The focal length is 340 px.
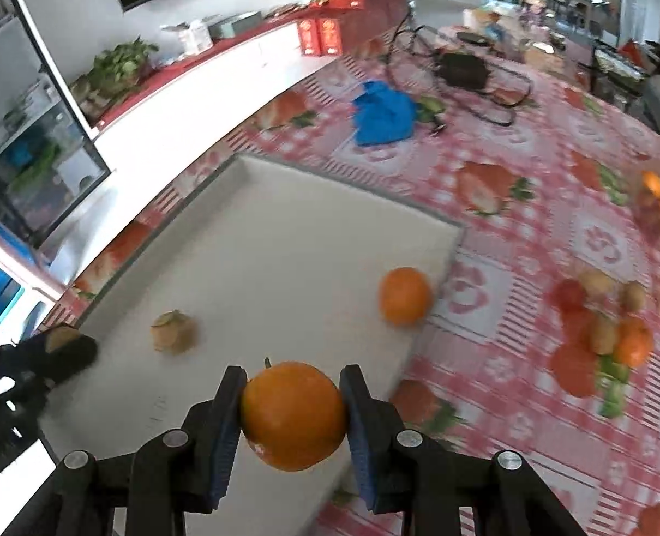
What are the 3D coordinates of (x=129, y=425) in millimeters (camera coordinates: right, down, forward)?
(-133, 105, 179)

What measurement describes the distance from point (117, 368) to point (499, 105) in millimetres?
527

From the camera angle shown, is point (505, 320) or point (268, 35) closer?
point (505, 320)

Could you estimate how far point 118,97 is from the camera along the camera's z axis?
1201mm

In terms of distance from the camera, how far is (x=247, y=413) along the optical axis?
9.3 centimetres

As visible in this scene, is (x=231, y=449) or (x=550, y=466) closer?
(x=231, y=449)

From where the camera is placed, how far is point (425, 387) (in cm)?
19.0

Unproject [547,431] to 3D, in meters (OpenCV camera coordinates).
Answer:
(0.142, 0.099, 0.162)

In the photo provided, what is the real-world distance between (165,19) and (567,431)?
6.842 ft

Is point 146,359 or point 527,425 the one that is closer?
point 527,425

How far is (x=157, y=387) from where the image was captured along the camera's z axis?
195 mm

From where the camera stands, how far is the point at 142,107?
4.027ft

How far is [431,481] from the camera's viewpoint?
6.1 centimetres

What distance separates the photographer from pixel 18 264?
730 mm

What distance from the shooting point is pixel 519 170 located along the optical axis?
30.1 cm

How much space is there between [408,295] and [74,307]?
0.256m

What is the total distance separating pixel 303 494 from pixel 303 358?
0.084 metres

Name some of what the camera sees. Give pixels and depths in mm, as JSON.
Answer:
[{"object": "tan fruit", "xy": [174, 333], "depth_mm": 194}, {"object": "strawberry-print tablecloth", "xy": [535, 178], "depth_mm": 294}, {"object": "orange", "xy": [294, 415], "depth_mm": 91}, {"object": "blue cloth", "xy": [384, 113], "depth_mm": 355}]
